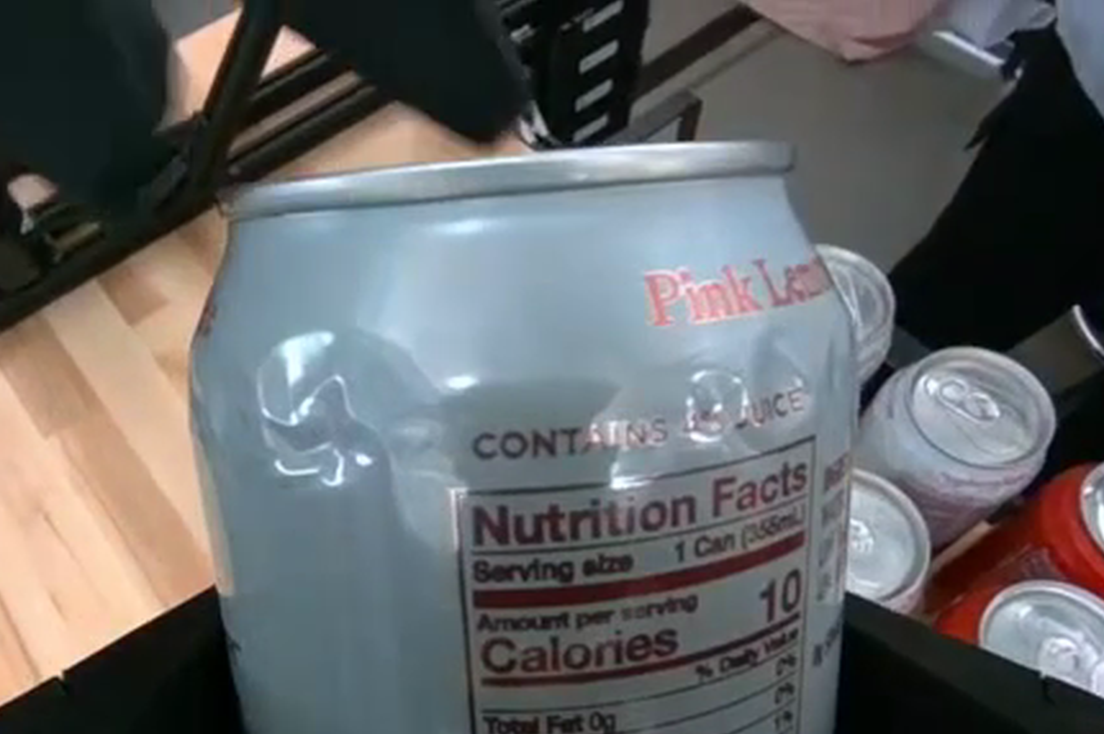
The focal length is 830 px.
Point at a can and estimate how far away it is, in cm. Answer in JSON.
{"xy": [527, 355], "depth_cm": 6.6}
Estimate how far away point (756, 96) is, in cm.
192.9
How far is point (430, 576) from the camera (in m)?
0.069
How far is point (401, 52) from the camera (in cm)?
14.1
